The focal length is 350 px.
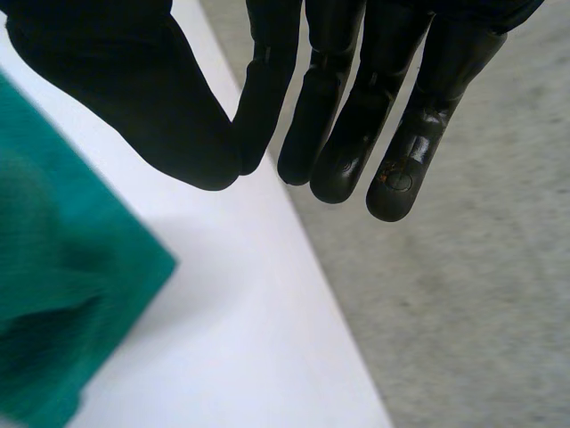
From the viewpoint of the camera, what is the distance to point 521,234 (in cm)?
49.5

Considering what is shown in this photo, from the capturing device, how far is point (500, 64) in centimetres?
49.6

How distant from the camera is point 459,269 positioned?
1.746ft

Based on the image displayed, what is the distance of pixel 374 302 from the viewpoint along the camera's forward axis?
23.22 inches

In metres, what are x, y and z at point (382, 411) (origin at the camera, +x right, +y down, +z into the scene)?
(0.167, 0.332, 0.577)

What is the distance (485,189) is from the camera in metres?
0.51

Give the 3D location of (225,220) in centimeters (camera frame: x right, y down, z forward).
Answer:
(-7.1, 1.2, 44.9)

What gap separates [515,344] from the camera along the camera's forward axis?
50.5 cm

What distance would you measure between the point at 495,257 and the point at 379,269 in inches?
6.69

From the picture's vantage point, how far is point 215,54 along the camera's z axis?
0.66 m

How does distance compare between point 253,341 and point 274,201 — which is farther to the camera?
point 274,201

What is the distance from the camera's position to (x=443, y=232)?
54.0 cm

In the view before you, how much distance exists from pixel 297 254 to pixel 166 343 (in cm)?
28.7

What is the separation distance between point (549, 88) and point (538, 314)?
1.027 ft

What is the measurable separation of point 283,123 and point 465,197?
0.33m

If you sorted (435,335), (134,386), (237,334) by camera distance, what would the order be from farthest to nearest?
(435,335)
(237,334)
(134,386)

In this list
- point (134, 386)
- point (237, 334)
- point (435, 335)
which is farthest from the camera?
point (435, 335)

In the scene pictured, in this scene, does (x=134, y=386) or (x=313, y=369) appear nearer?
(x=134, y=386)

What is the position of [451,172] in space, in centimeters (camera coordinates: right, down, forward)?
(25.7, -5.8, 53.1)

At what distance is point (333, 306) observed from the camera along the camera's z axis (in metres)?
0.60

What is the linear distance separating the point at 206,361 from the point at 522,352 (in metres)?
0.45

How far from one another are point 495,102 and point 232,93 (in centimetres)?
42.7

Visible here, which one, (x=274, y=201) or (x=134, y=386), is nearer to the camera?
(x=134, y=386)
